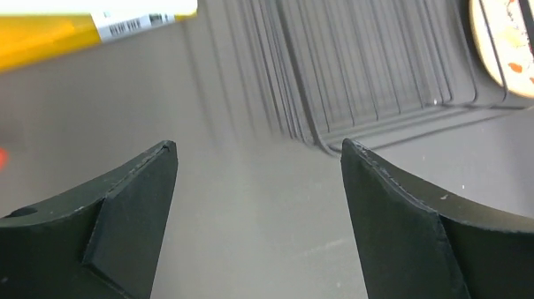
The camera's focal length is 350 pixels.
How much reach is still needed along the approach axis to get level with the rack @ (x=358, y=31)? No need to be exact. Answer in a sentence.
The along-axis distance from the fingertips to the rack @ (x=358, y=31) works out to 24 centimetres.

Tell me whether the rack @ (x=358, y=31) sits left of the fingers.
No.

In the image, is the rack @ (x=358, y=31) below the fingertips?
No.

